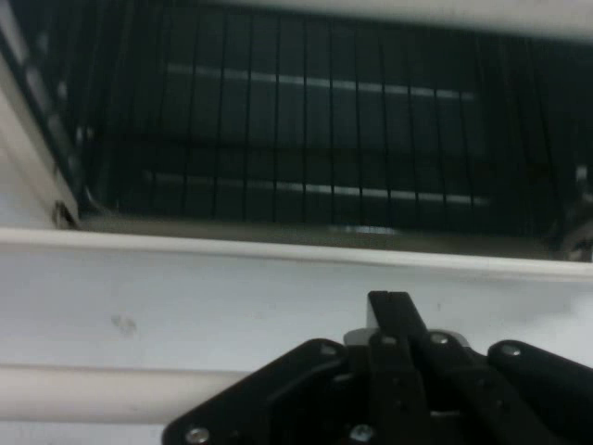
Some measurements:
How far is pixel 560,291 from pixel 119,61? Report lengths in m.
Around 0.416 metres, point to point.
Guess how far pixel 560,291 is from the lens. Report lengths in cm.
It's roughly 47.9 centimetres from the lens.
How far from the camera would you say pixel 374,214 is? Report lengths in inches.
Approximately 18.3 inches.
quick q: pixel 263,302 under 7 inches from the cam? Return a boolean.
False
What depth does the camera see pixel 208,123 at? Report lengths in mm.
About 476 millimetres.
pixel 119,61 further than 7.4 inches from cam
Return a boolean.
True
